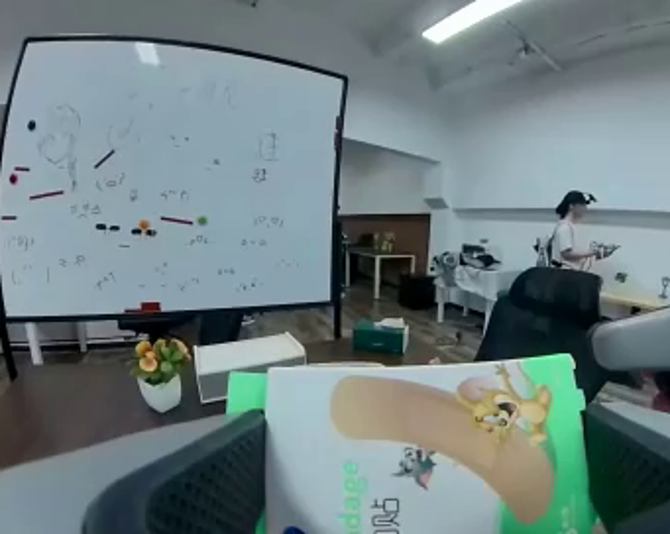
**Along the viewing direction, how far away is pixel <374, 234>?**
16.6 feet

**How far into the scene is pixel <262, 14>, counting from the camera?**
8.2 feet

**In this image, is pixel <370, 238> over 7 feet away from the camera? Yes or no?**
yes

**Kindly provide the distance between pixel <374, 234> and pixel <223, 411>.**
15.3 feet

**quick q: pixel <223, 411> farther from cam than pixel <254, 495>? Yes or no?**
yes

**Tell me how far it is between pixel <370, 44> and pixel <370, 238>.**
9.9 feet

